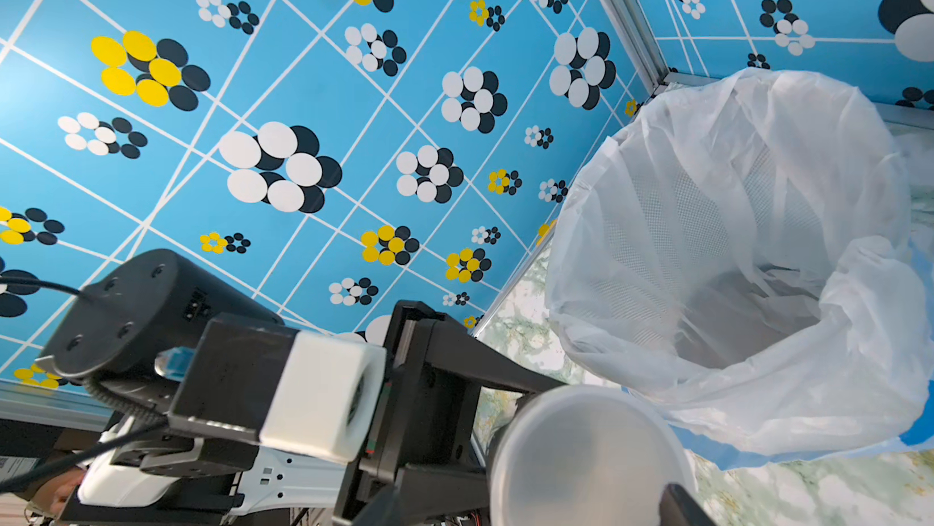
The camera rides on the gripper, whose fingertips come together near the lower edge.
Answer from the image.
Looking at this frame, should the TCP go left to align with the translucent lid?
nope
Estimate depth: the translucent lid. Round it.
10 centimetres
